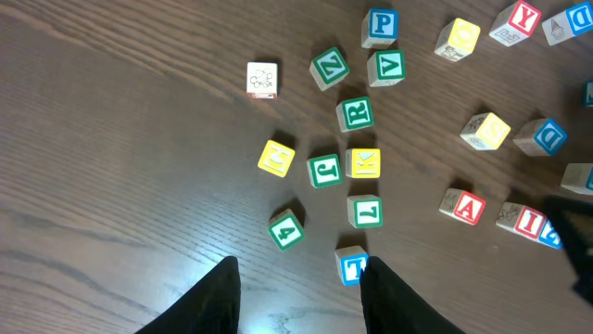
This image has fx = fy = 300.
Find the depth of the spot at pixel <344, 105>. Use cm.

31.0 centimetres

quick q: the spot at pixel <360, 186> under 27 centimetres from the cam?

no

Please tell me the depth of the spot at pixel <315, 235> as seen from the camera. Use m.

0.342 metres

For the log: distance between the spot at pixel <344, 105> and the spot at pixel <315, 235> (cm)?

14.7 centimetres

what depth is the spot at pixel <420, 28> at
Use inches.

13.5 inches

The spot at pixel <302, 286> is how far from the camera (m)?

0.343 metres

